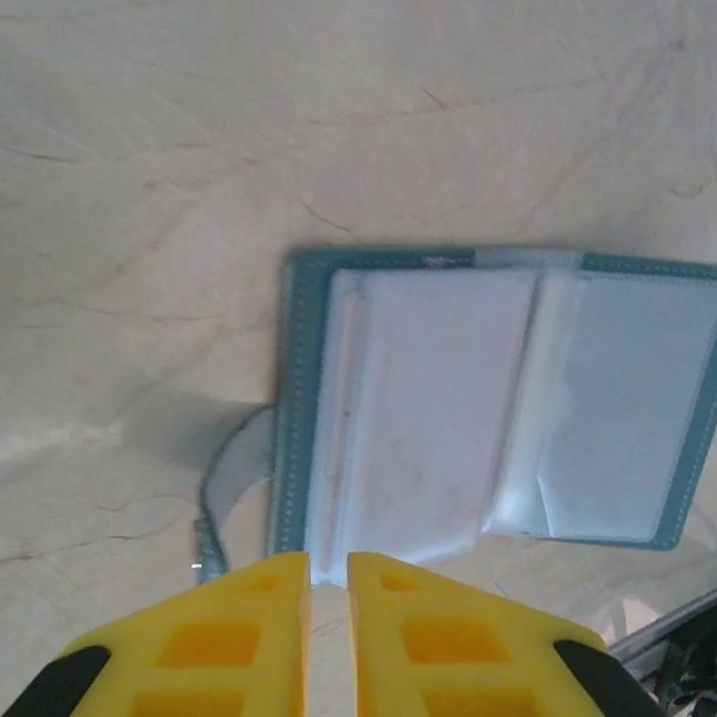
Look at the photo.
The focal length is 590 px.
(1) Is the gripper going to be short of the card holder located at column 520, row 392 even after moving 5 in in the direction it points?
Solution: No.
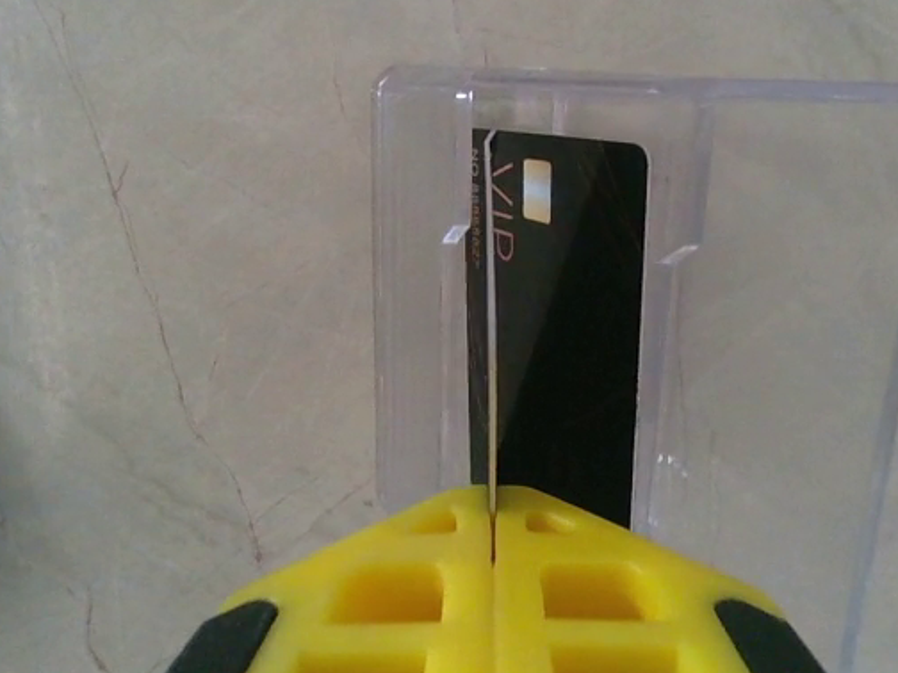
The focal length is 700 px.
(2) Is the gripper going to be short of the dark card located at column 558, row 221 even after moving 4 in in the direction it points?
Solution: No.
